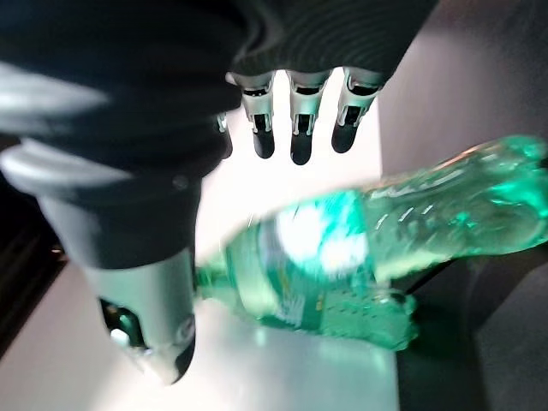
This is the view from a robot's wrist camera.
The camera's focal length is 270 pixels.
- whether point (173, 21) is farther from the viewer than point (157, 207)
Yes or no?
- No
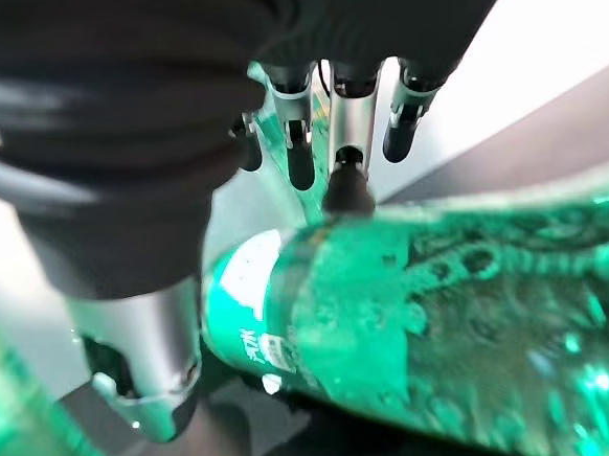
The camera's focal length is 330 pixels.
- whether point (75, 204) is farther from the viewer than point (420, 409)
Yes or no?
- No
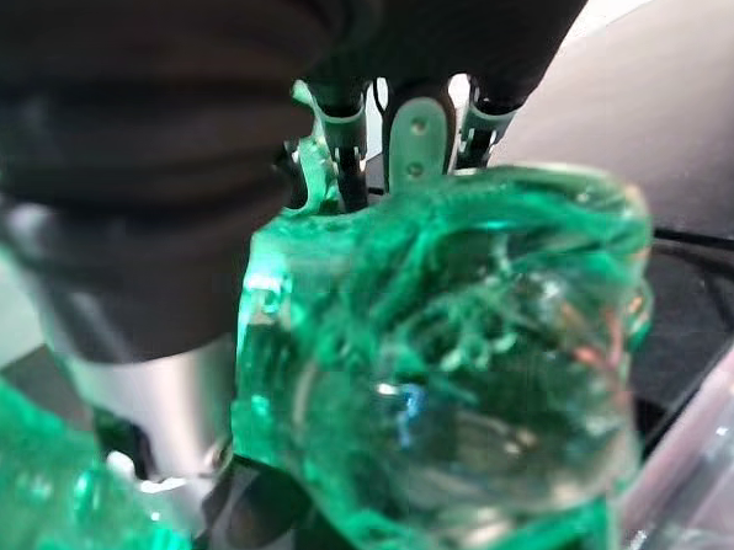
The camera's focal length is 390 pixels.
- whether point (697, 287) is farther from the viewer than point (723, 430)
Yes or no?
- Yes
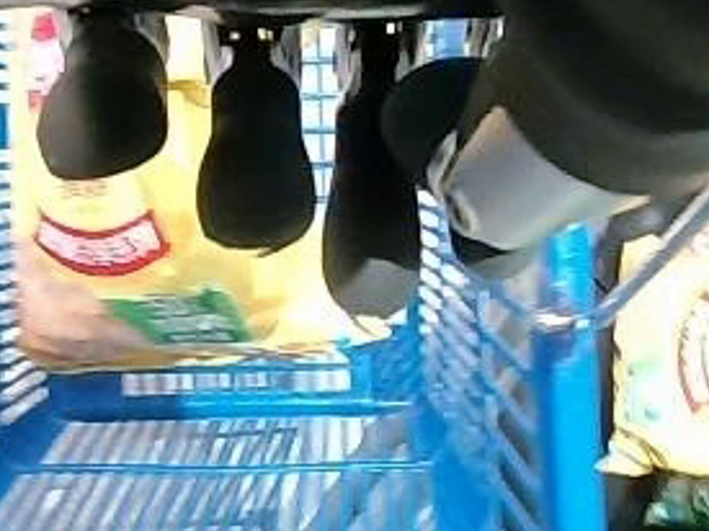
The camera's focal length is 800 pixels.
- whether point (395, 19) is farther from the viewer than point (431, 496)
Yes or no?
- No
